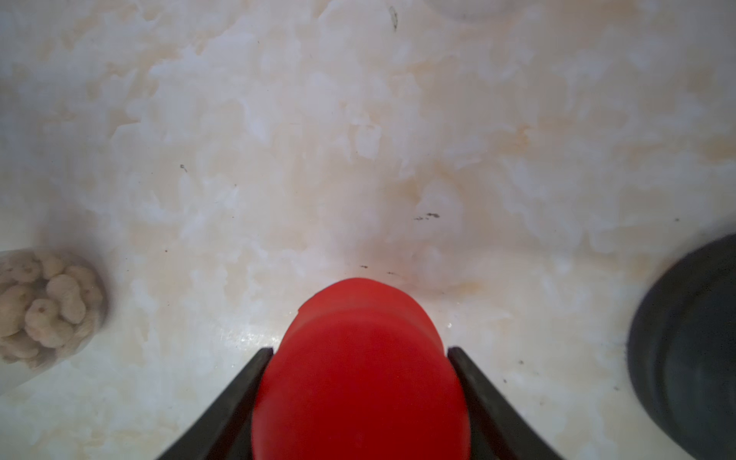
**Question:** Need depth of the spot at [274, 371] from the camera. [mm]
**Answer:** 73 mm

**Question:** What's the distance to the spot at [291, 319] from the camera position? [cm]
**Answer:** 16.0 cm

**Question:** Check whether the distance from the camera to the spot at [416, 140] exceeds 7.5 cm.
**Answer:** Yes

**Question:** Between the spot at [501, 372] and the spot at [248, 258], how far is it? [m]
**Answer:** 0.159 m

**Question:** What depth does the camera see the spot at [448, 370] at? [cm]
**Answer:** 7.5 cm

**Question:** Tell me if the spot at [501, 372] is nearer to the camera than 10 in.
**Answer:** Yes

